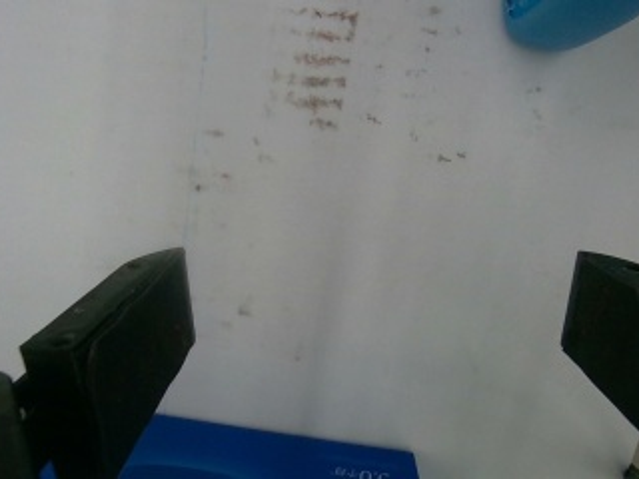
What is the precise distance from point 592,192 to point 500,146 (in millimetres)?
59

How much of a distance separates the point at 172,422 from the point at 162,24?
0.23 m

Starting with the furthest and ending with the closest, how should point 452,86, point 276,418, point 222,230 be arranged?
point 276,418
point 222,230
point 452,86

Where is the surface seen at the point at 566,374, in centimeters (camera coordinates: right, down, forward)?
(15.1, 8.2, 25.8)

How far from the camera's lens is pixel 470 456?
271 millimetres

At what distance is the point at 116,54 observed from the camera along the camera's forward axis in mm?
235

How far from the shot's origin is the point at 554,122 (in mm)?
232

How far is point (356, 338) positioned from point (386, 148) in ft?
0.37

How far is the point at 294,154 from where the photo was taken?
241 mm

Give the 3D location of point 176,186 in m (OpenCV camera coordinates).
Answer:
(-0.080, -0.030, 0.247)

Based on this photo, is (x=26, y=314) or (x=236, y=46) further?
(x=26, y=314)

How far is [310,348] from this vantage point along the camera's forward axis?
0.26 meters

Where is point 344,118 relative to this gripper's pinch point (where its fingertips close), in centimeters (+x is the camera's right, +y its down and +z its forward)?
(0.0, -7.3, 12.3)

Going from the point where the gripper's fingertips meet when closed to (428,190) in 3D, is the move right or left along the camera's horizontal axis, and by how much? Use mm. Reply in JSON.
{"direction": "right", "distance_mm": 48}

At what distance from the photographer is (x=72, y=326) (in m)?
0.06

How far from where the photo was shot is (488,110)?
232 mm

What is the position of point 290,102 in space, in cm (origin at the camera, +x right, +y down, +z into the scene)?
(-1.5, -7.4, 23.6)

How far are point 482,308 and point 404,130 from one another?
0.371 ft

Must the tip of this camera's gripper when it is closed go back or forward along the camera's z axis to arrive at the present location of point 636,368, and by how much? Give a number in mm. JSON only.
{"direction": "back", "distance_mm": 42}

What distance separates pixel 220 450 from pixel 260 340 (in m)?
0.07

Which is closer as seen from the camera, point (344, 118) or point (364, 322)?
point (344, 118)

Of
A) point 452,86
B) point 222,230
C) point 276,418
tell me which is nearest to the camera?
point 452,86

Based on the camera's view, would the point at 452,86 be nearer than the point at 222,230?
Yes

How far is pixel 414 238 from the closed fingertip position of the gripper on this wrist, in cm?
14.0

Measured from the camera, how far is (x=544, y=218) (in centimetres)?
24.1

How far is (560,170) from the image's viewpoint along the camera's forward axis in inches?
9.29

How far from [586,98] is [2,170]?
0.33m
